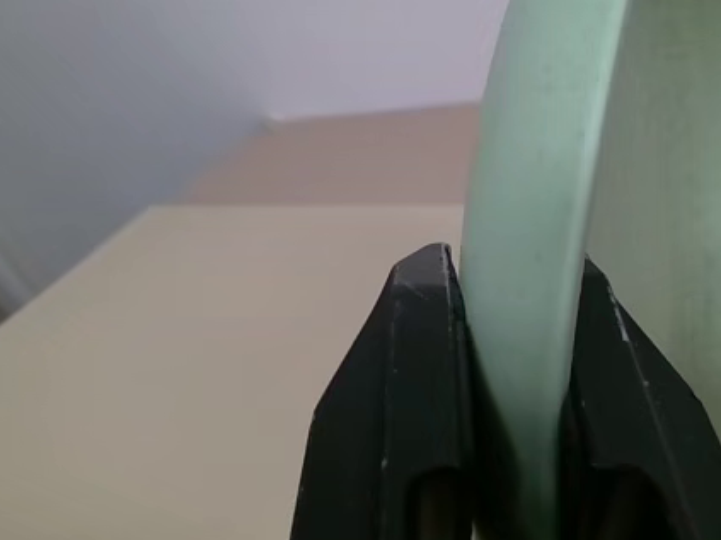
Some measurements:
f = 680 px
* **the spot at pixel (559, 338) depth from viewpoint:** 62 millimeters
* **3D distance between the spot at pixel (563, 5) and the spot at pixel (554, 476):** 47 millimeters
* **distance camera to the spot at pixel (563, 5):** 66 millimeters
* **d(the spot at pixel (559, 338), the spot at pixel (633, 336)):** 11 millimeters
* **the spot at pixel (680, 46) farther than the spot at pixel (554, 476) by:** 100 millimeters
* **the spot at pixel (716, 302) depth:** 195 millimeters
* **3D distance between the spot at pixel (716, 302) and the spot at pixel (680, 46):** 78 millimeters
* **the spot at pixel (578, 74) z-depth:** 62 millimeters
